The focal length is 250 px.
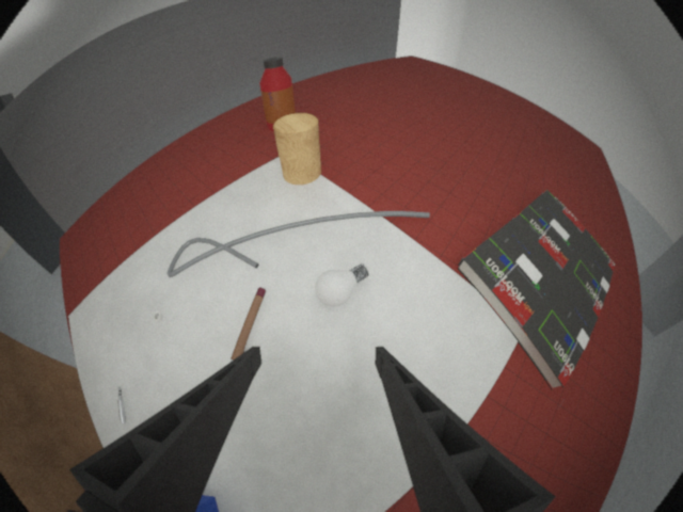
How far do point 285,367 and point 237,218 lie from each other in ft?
0.57

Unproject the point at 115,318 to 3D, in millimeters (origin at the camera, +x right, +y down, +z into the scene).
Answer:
(-248, 69, 191)

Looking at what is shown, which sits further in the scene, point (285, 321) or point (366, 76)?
point (366, 76)

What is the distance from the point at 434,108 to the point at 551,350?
0.50 meters

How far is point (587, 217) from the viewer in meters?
0.29

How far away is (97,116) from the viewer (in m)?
0.27

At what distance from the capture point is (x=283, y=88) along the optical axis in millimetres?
317

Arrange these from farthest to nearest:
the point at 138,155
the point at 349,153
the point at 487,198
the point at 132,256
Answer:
the point at 138,155, the point at 349,153, the point at 487,198, the point at 132,256

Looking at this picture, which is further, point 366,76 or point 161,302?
point 366,76

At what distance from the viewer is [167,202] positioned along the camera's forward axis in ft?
0.94

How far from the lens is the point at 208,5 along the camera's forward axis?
0.29 meters

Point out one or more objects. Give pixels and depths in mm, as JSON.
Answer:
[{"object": "book", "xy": [543, 284], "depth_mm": 200}, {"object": "bottle", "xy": [276, 91], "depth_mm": 316}, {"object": "plug", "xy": [121, 406], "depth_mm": 137}, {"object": "pen", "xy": [249, 323], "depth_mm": 191}, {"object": "cylinder", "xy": [298, 147], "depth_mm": 248}]

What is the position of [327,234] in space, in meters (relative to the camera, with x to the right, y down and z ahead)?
(-0.015, -0.022, 0.252)

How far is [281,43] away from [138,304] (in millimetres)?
691

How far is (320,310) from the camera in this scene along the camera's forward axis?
8.16 inches

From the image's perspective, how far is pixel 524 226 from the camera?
243 millimetres

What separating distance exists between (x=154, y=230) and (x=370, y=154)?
313mm

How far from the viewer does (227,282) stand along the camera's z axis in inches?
8.69
